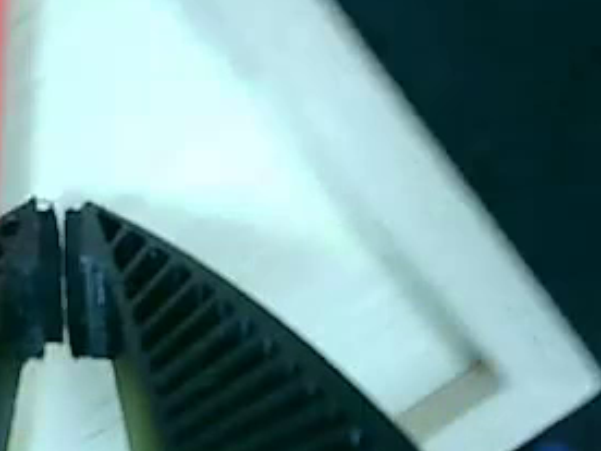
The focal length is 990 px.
* **measured depth of the tray at x=284, y=18 (mm):** 126
* **measured depth of point x=149, y=94 (mm):** 127
* **measured depth of point x=101, y=417 (mm):** 151
* **measured depth of point x=273, y=88 (mm):** 130
* **measured depth of point x=268, y=351 (mm):** 104
* **measured depth of point x=157, y=286 (mm):** 111
* **viewer distance to point x=59, y=406 (mm):** 148
